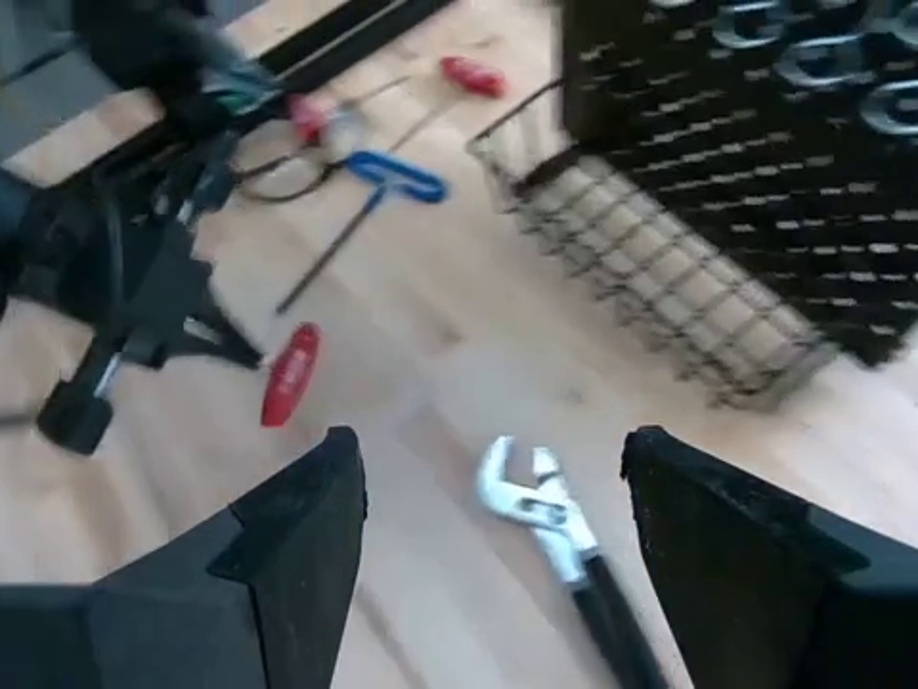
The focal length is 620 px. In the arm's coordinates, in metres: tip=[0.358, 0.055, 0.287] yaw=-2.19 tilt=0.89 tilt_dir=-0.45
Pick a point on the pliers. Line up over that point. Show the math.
Pliers: pixel (553, 527)
Where the gripper would land: (563, 621)
Gap right in the image ≈ -0.001 m
Gap up in the image ≈ 0.052 m
Image right, in the arm's axes = (cos(yaw), sin(yaw)) = (cos(-2.19), sin(-2.19)) = (-0.580, -0.814)
Image up, in the arm's axes = (-sin(yaw), cos(yaw)) = (0.814, -0.580)
Move = gap right × image right + gap up × image up = -0.001 × (-0.580, -0.814) + 0.052 × (0.814, -0.580) = (0.043, -0.029) m
Goal = tip + move = (0.358, 0.055) + (0.043, -0.029) = (0.401, 0.026) m
Distance to move = √(0.043² + (-0.029)²) = 0.052 m
Already lined up (within 0.02 m)? 0.052 ≥ 0.02, so no
